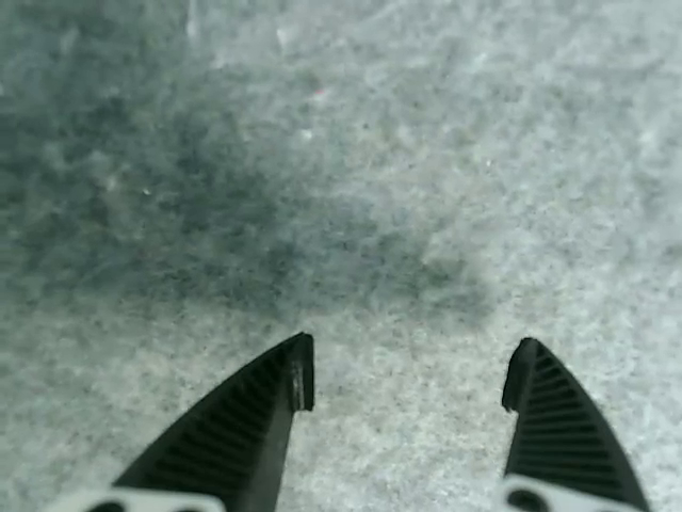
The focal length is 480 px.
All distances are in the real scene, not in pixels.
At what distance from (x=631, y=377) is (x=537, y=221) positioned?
54 millimetres

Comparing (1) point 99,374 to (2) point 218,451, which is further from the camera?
(1) point 99,374

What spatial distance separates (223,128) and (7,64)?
0.054 metres

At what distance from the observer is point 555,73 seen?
4.70 inches

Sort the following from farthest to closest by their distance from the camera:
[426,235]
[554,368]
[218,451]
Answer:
[426,235] → [554,368] → [218,451]

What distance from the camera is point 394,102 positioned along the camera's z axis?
12.0 centimetres

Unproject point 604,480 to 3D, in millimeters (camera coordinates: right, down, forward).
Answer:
(41, 36, 78)

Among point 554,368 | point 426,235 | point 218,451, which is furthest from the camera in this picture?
point 426,235

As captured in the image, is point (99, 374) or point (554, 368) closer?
point (554, 368)

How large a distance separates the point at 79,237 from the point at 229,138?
4.8cm

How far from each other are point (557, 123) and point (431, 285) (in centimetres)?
5.2

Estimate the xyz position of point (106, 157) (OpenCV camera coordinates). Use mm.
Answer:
(-62, -25, 122)

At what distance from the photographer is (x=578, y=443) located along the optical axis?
8.6 centimetres

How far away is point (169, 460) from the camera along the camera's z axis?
0.082 metres

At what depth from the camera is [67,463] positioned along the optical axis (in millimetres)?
141

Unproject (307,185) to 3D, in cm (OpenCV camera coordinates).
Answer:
(-1.2, -1.9, 12.4)

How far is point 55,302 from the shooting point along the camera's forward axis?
0.427ft

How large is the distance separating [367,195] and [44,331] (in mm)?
96

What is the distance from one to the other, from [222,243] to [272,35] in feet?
0.174

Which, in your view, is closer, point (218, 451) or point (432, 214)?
point (218, 451)

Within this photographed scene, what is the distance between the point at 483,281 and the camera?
13.0 cm

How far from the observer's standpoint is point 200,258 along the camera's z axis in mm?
127

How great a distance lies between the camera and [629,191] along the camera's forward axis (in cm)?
12.6
